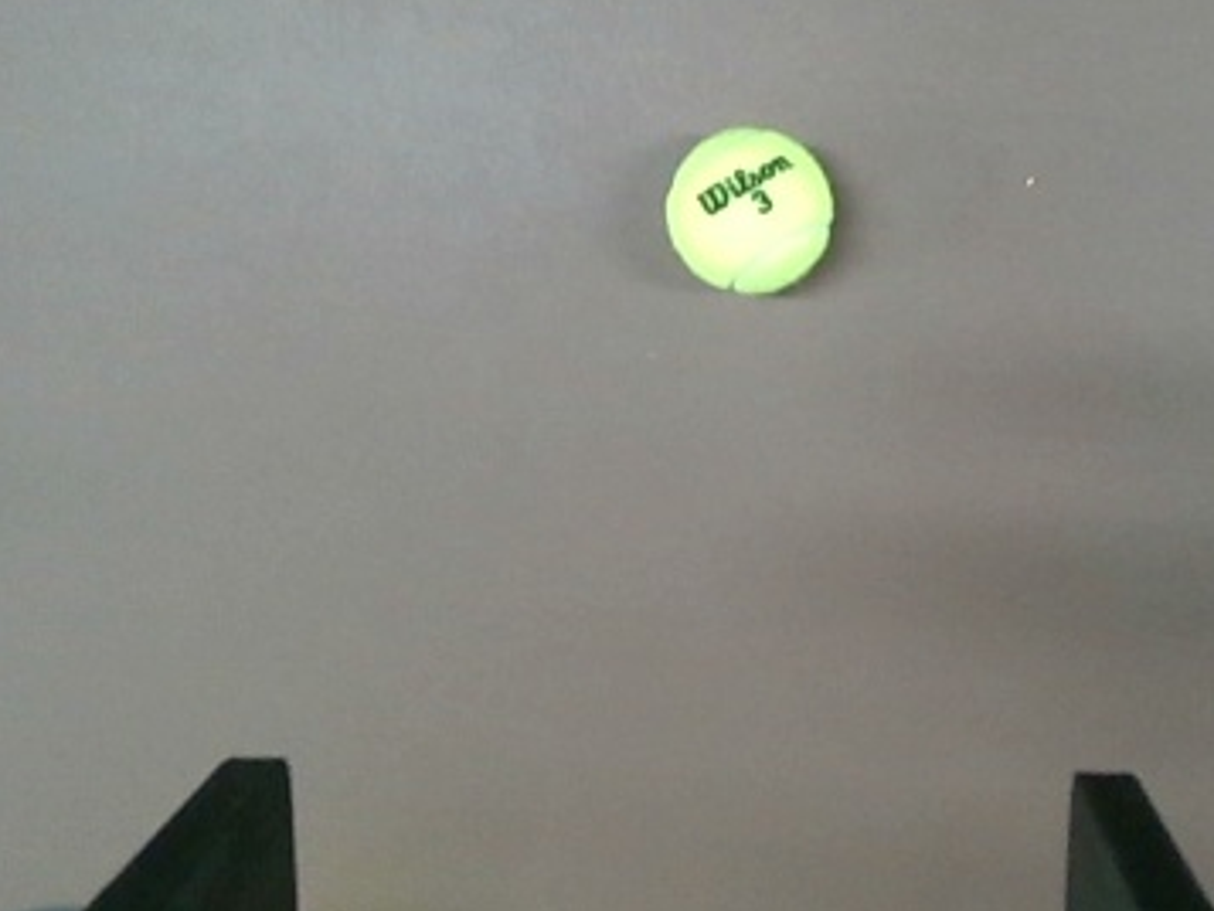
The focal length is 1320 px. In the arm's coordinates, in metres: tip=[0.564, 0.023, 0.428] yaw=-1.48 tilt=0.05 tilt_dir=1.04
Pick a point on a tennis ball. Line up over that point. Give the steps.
Tennis ball: pixel (749, 205)
Going straight down, the gripper lands at: (783, 429)
Offset right in the image ≈ -0.009 m
Offset up in the image ≈ 0.097 m
Image right, in the arm's axes = (cos(yaw), sin(yaw)) = (cos(-1.48), sin(-1.48)) = (0.091, -0.996)
Image up, in the arm's axes = (-sin(yaw), cos(yaw)) = (0.996, 0.091)
Move = offset right * image right + offset up * image up = -0.009 * (0.091, -0.996) + 0.097 * (0.996, 0.091) = (0.096, 0.018) m
Target = tip + move = (0.564, 0.023) + (0.096, 0.018) = (0.660, 0.041) m
Distance to move = sqrt(0.096^2 + 0.018^2) = 0.098 m
Already lined up (within 0.02 m)? 0.098 >= 0.02, so no
